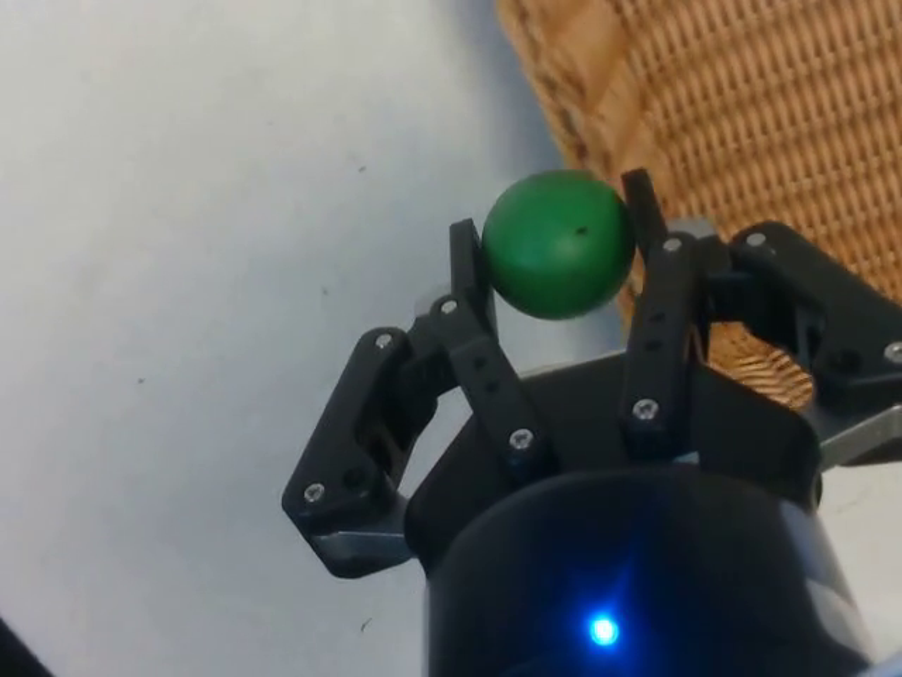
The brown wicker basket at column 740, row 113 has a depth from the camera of 0.346 metres.
